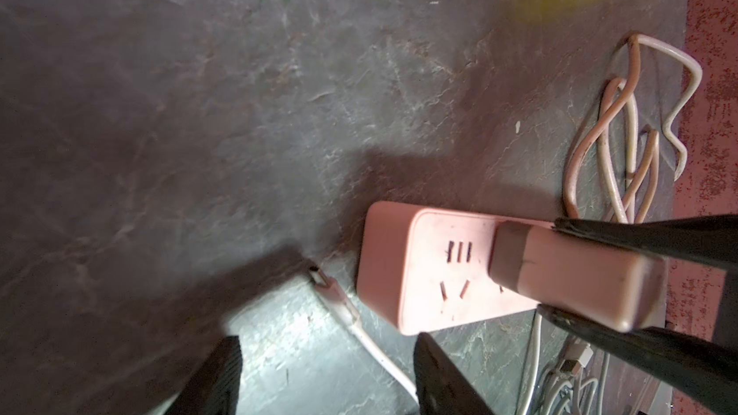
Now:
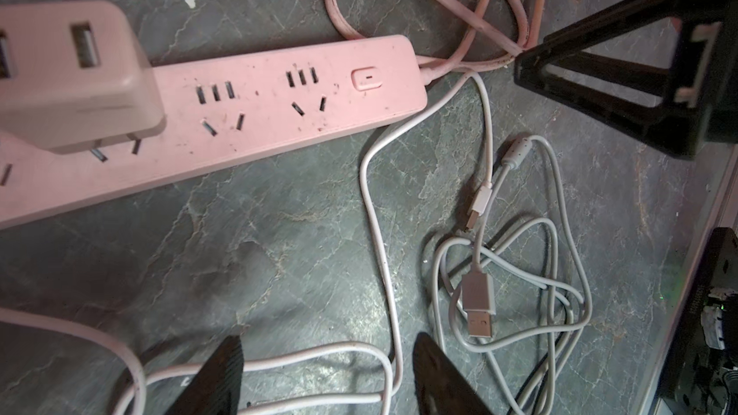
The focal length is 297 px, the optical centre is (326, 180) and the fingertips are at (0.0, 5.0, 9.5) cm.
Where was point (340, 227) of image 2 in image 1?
[516, 344]
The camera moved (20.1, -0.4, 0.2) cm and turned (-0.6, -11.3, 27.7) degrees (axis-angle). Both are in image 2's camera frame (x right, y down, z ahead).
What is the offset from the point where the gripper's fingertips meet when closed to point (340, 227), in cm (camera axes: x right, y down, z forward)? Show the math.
Same point in image 1: (516, 344)
Lens distortion: small
Corrected for the turn = (516, 344) rotated by (0.6, 11.3, -27.7) degrees = (679, 229)
Disparity in x = 679 − 340 = 339 px
Pixels from centre = 679 − 326 = 353 px
Depth = (focal length × move right − pixels from centre × move ahead) / disparity = (297 × 20.1 − 353 × 0.2) / 339 = (5969.7 − 70.6) / 339 = 5899.1 / 339 = 17.4 cm
Right of the camera ≈ 0.8 cm
Down from the camera ≈ 2.6 cm
From the fingertips = (right, down, depth) − fingertips = (0.8, 2.6, 17.4) − (0.0, 5.0, 9.5) = (0.8, -2.4, 7.9) cm
Would the fingertips close on that exact spot? no
